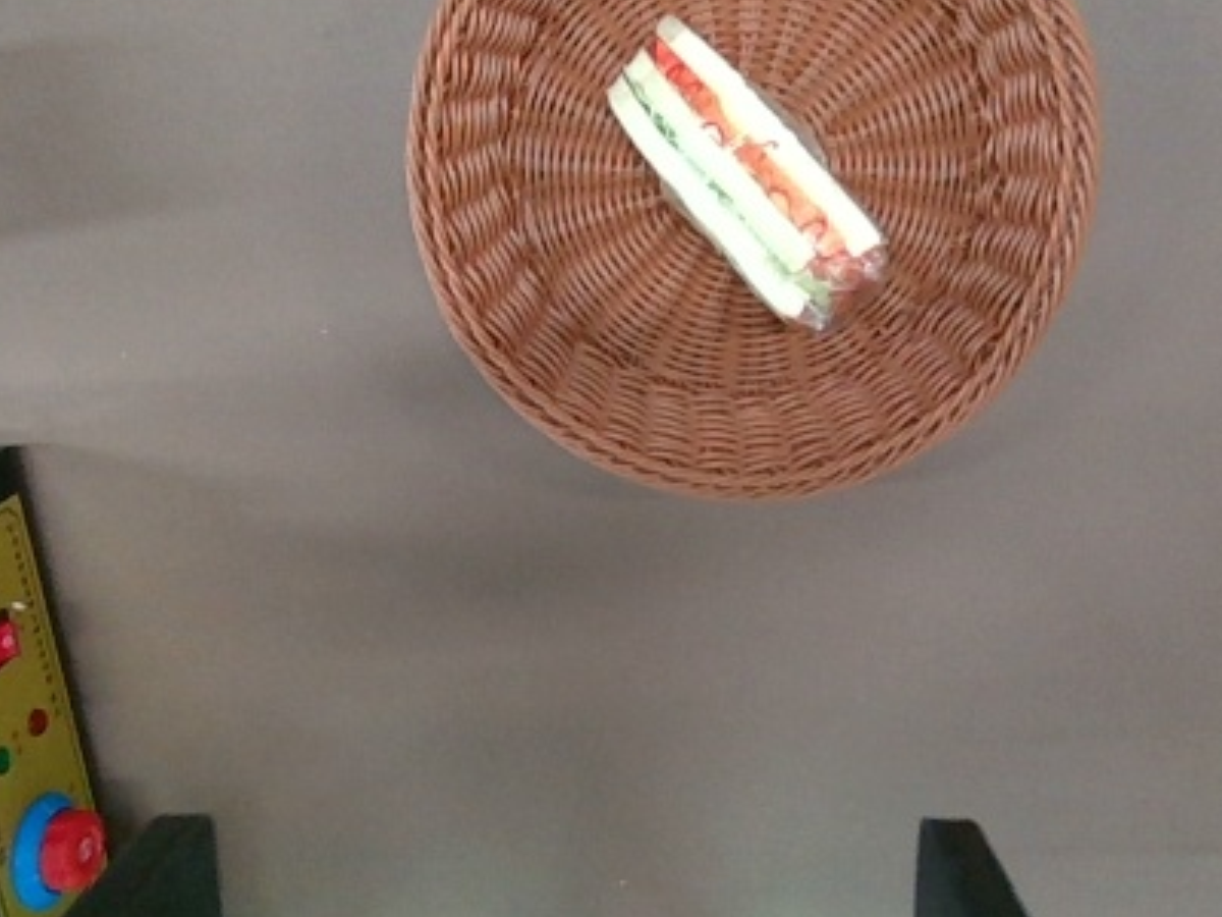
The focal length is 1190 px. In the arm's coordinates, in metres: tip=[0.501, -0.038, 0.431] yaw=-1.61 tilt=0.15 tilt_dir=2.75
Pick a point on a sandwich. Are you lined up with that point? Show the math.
Sandwich: pixel (746, 175)
Spot straight below the gripper: (678, 301)
Error right in the picture ≈ 0.030 m
Error up in the picture ≈ 0.065 m
Picture right, in the arm's axes = (cos(yaw), sin(yaw)) = (cos(-1.61), sin(-1.61)) = (-0.039, -0.999)
Picture up, in the arm's axes = (-sin(yaw), cos(yaw)) = (0.999, -0.039)
Move = error right × picture right + error up × picture up = 0.030 × (-0.039, -0.999) + 0.065 × (0.999, -0.039) = (0.064, -0.033) m
Target = tip + move = (0.501, -0.038) + (0.064, -0.033) = (0.565, -0.071) m
Distance to move = √(0.064² + (-0.033)²) = 0.072 m
Lined up (within 0.02 m)? 0.072 ≥ 0.02, so no
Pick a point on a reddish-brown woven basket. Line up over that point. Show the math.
Reddish-brown woven basket: pixel (505, 288)
Spot straight below the gripper: (678, 301)
Error right in the picture ≈ -0.079 m
Error up in the picture ≈ 0.010 m
Picture right, in the arm's axes = (cos(yaw), sin(yaw)) = (cos(-1.61), sin(-1.61)) = (-0.039, -0.999)
Picture up, in the arm's axes = (-sin(yaw), cos(yaw)) = (0.999, -0.039)
Move = error right × picture right + error up × picture up = -0.079 × (-0.039, -0.999) + 0.010 × (0.999, -0.039) = (0.013, 0.079) m
Target = tip + move = (0.501, -0.038) + (0.013, 0.079) = (0.514, 0.041) m
Distance to move = √(0.013² + 0.079²) = 0.080 m
Lined up to begin with (within 0.02 m)? 0.080 ≥ 0.02, so no
